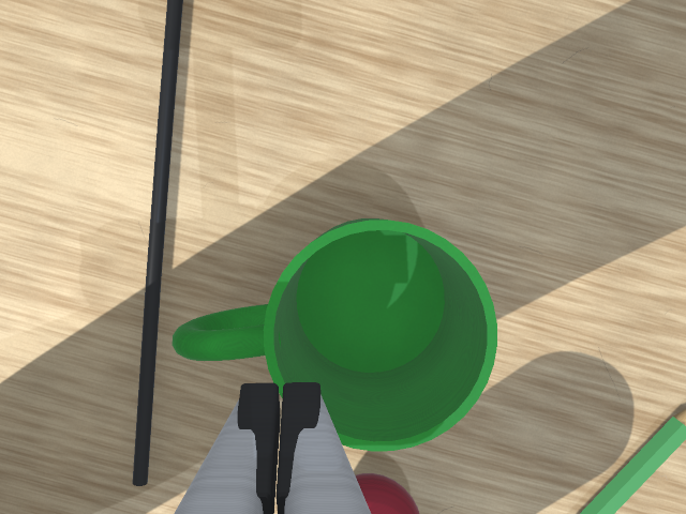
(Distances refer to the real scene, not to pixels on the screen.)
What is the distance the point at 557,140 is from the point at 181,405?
196mm

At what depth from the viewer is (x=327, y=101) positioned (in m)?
0.275

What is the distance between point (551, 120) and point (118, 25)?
0.185m

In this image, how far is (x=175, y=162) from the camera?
10.90 inches

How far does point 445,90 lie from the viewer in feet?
0.899

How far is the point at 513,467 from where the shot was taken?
0.284 meters

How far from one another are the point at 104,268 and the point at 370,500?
0.146m

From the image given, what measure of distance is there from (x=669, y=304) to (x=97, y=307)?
24.4 centimetres

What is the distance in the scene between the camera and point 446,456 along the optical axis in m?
0.284

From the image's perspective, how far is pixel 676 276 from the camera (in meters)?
0.278

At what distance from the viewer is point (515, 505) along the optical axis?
0.285 m

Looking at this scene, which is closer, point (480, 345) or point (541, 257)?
point (480, 345)

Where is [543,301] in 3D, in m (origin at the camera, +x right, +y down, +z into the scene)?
(0.086, 0.019, 0.279)

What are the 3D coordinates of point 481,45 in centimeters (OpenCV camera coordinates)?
(5.8, -8.8, 27.3)

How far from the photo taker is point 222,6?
10.73 inches

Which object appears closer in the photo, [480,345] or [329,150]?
[480,345]

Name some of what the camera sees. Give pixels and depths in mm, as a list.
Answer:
- mug [369, 332]: 277 mm
- pencil [647, 459]: 273 mm
